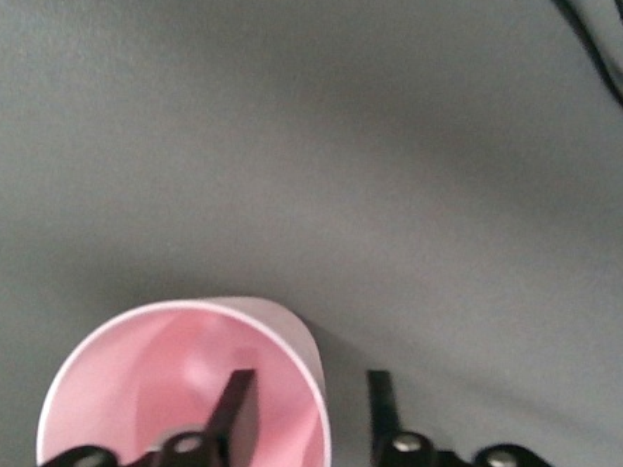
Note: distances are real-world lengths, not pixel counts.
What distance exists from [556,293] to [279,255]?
113mm

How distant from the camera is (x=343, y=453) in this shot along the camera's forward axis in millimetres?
224

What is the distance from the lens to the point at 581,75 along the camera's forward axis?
21.5cm

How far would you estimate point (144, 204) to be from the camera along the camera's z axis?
9.07 inches

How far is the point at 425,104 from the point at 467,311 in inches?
3.39

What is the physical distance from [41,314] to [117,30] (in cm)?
12.4

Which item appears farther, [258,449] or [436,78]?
[436,78]

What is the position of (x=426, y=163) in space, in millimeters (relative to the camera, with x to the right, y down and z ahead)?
(47, -29, 220)

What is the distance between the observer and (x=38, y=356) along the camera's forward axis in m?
0.23

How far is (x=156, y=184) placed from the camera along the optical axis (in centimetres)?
23.0

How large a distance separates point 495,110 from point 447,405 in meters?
0.12

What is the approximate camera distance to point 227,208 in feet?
0.75

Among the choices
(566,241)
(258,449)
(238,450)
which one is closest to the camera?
(238,450)

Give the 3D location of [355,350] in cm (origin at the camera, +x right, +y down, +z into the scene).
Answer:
(1.8, 4.8, 22.3)

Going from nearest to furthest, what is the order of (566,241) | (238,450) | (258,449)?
(238,450) < (258,449) < (566,241)

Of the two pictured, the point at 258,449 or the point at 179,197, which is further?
the point at 179,197

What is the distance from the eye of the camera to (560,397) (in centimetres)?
21.6

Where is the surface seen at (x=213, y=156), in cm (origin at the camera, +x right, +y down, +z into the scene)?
(-4.1, -3.2, 22.8)

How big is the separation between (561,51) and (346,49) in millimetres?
88

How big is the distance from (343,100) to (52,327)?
155 millimetres

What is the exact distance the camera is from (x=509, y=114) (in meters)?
0.22

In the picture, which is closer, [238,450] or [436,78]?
[238,450]

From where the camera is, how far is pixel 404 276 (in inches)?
8.71
